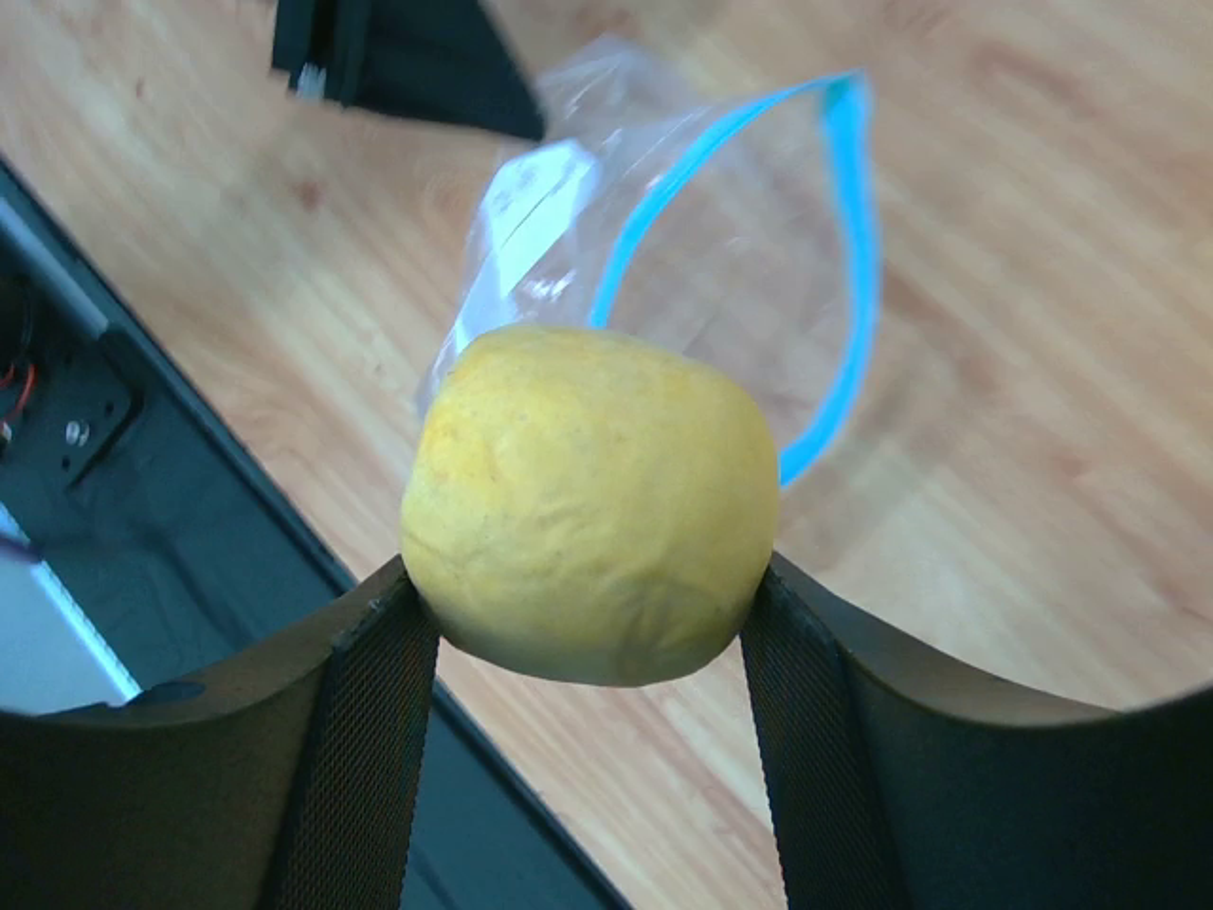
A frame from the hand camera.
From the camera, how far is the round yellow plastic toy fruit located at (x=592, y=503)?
It's roughly 10.2 cm from the lens.
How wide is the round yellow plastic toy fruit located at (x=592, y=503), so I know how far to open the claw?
5.7 cm or so.
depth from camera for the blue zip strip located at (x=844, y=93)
Looks like 30.9 cm.
